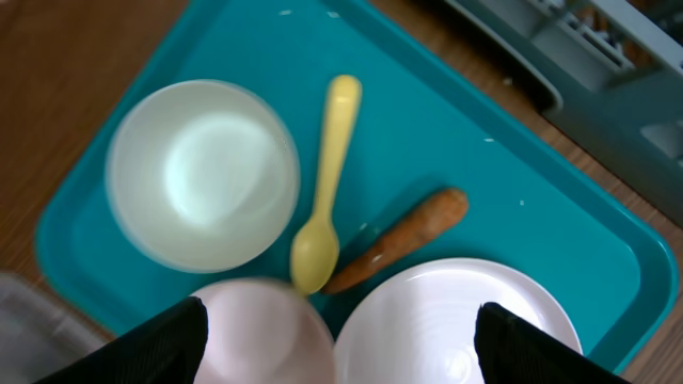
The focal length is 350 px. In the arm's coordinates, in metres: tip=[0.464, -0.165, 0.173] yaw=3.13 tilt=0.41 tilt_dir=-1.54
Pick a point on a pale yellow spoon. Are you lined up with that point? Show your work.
Pale yellow spoon: pixel (316, 243)
Spot straight below the gripper: (345, 227)
Offset right in the image ≈ -0.022 m
Offset up in the image ≈ -0.010 m
Image right, in the arm's axes = (cos(yaw), sin(yaw)) = (cos(3.13), sin(3.13)) = (-1.000, 0.012)
Image up, in the arm's axes = (-sin(yaw), cos(yaw)) = (-0.012, -1.000)
Move = offset right * image right + offset up * image up = -0.022 * (-1.000, 0.012) + (-0.010) * (-0.012, -1.000) = (0.022, 0.010) m
Target = tip + move = (0.464, -0.165) + (0.022, 0.010) = (0.486, -0.155) m
Length of the move = sqrt(0.022^2 + 0.010^2) = 0.024 m
Lined up (within 0.02 m)? 0.024 >= 0.02, so no
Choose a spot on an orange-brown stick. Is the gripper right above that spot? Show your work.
Orange-brown stick: pixel (440, 212)
Spot straight below the gripper: (345, 227)
Offset right in the image ≈ 0.065 m
Offset up in the image ≈ 0.015 m
Image right, in the arm's axes = (cos(yaw), sin(yaw)) = (cos(3.13), sin(3.13)) = (-1.000, 0.012)
Image up, in the arm's axes = (-sin(yaw), cos(yaw)) = (-0.012, -1.000)
Move = offset right * image right + offset up * image up = 0.065 * (-1.000, 0.012) + 0.015 * (-0.012, -1.000) = (-0.065, -0.014) m
Target = tip + move = (0.464, -0.165) + (-0.065, -0.014) = (0.399, -0.179) m
Length of the move = sqrt((-0.065)^2 + (-0.014)^2) = 0.066 m
Lined up (within 0.02 m)? 0.066 >= 0.02, so no
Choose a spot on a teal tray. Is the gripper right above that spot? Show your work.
Teal tray: pixel (438, 139)
Spot straight below the gripper: (345, 227)
Offset right in the image ≈ 0.069 m
Offset up in the image ≈ 0.068 m
Image right, in the arm's axes = (cos(yaw), sin(yaw)) = (cos(3.13), sin(3.13)) = (-1.000, 0.012)
Image up, in the arm's axes = (-sin(yaw), cos(yaw)) = (-0.012, -1.000)
Move = offset right * image right + offset up * image up = 0.069 * (-1.000, 0.012) + 0.068 * (-0.012, -1.000) = (-0.070, -0.067) m
Target = tip + move = (0.464, -0.165) + (-0.070, -0.067) = (0.394, -0.232) m
Length of the move = sqrt((-0.070)^2 + (-0.067)^2) = 0.097 m
Lined up (within 0.02 m)? 0.097 >= 0.02, so no
